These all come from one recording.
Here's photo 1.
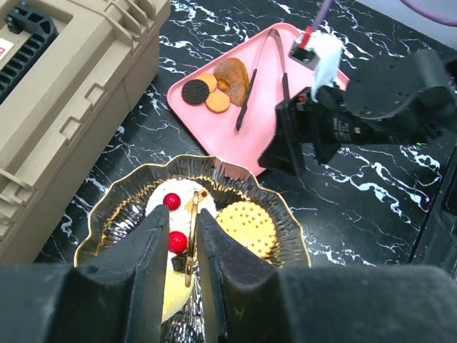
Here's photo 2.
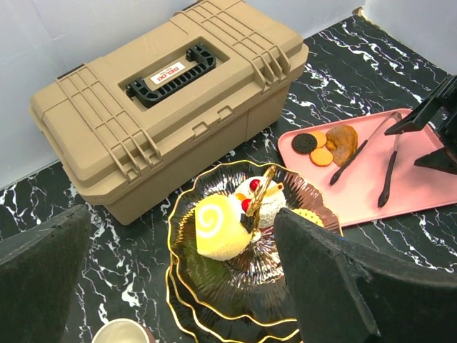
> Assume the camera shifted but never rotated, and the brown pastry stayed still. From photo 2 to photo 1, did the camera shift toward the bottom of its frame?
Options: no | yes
yes
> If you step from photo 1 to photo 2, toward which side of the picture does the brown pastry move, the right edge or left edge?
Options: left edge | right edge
right edge
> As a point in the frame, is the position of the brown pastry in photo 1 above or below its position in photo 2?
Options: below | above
above
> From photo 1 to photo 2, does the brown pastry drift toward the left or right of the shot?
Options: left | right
right
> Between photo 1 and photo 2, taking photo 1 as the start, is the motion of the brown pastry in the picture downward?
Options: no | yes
yes
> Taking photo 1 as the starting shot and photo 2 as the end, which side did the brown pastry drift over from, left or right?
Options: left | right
left
